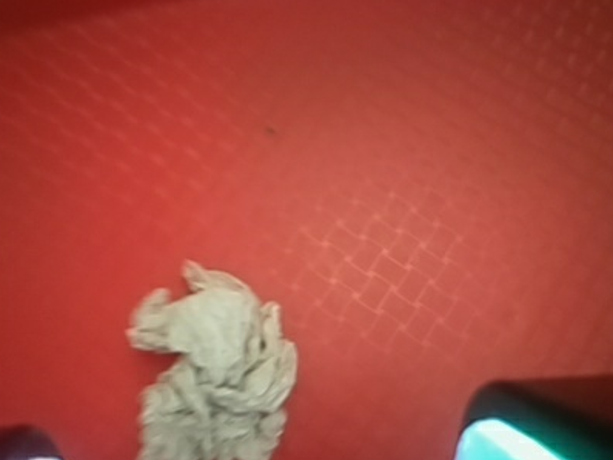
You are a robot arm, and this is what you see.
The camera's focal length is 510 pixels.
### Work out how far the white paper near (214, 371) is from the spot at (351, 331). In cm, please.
They're about 4.6 centimetres apart.

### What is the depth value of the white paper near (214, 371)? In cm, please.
About 13.3 centimetres.

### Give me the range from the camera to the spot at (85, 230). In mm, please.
Its depth is about 162 millimetres.

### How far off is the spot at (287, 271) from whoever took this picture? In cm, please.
Close to 16.1 centimetres.

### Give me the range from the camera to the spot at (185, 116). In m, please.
It's 0.172 metres away.

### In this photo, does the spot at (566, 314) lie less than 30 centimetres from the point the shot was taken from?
Yes

